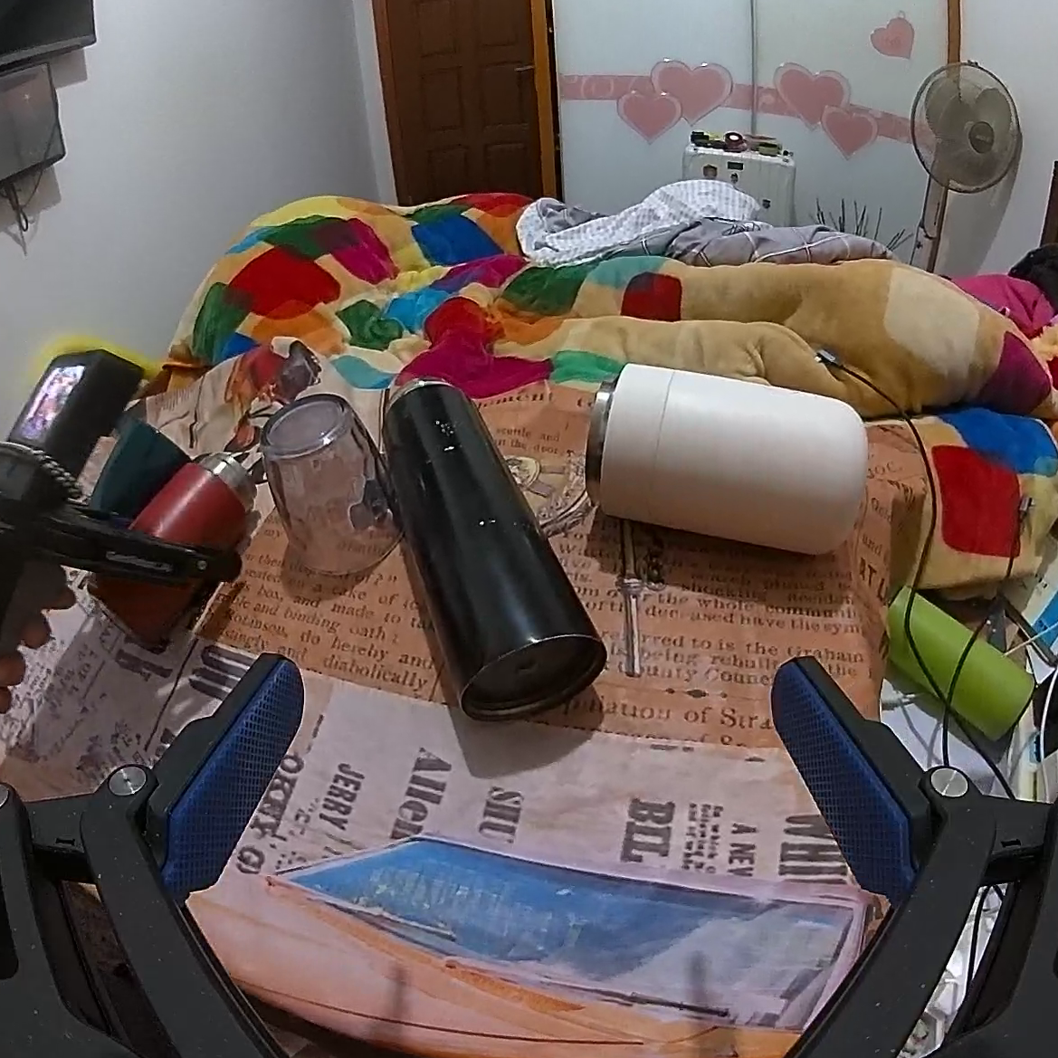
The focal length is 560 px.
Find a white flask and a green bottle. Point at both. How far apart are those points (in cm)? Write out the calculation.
White flask: pixel (731, 470), depth ≈ 24.5 cm
Green bottle: pixel (993, 685), depth ≈ 30.7 cm
Difference in the image plane ≈ 31.0 cm
Depth difference = 30.7 - 24.5 = 6.2 cm
Distance = sqrt(difference in the image plane^2 + depth difference^2) = sqrt(31.0^2 + 6.2^2) = 31.6 cm
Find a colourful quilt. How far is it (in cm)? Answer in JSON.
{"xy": [550, 298], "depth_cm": 72.4}
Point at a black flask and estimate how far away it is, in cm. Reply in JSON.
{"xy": [487, 551], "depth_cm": 22.8}
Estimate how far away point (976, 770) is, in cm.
30.5
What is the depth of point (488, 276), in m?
0.768
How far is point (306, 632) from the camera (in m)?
0.275
